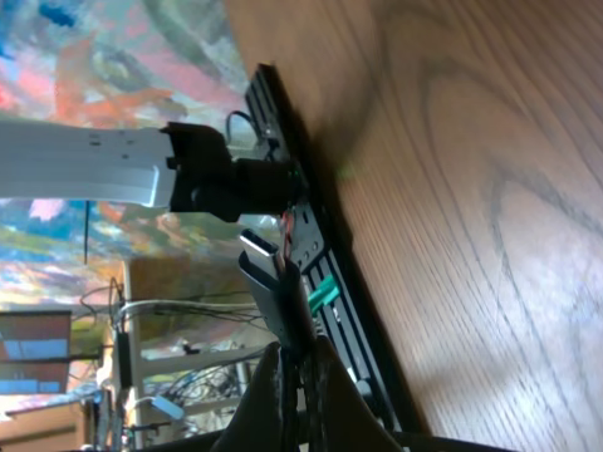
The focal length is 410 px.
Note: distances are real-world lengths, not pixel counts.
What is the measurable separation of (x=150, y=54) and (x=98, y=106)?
0.641 feet

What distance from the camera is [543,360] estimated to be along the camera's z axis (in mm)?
255

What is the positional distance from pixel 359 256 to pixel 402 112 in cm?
14.0

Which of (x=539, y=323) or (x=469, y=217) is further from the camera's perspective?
(x=469, y=217)

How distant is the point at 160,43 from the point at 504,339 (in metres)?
0.901

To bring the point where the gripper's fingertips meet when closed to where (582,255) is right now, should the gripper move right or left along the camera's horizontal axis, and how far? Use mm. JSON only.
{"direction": "right", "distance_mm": 164}

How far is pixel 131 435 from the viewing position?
121.7 centimetres

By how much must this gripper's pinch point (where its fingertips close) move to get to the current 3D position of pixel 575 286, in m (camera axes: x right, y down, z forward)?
(0.162, 0.001, 0.145)

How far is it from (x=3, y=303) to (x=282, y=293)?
1.974 m

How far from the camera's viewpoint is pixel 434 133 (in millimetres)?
328

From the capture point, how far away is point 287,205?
0.453m

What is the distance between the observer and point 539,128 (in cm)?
25.8

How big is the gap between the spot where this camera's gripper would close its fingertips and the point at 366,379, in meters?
0.302

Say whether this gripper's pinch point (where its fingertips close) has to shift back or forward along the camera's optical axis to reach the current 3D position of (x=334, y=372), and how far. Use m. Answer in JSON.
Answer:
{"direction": "back", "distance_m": 0.017}

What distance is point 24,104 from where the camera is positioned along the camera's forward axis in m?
0.917

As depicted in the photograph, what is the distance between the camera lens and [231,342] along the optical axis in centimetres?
263.9

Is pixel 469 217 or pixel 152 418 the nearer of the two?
pixel 469 217

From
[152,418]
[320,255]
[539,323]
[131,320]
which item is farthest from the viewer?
[131,320]

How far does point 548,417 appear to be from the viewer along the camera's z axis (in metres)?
0.252

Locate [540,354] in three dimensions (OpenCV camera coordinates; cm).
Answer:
(14.7, 7.9, 25.6)

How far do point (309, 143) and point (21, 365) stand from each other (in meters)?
1.840

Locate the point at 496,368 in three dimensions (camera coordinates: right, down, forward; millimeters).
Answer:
(132, 96, 280)

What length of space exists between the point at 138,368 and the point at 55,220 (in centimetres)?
55.6

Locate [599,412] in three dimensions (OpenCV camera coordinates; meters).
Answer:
(0.164, 0.103, 0.229)

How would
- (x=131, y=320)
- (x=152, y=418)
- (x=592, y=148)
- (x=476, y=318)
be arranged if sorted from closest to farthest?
(x=592, y=148) → (x=476, y=318) → (x=152, y=418) → (x=131, y=320)

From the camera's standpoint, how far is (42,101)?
924 mm

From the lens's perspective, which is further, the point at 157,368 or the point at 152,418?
the point at 157,368
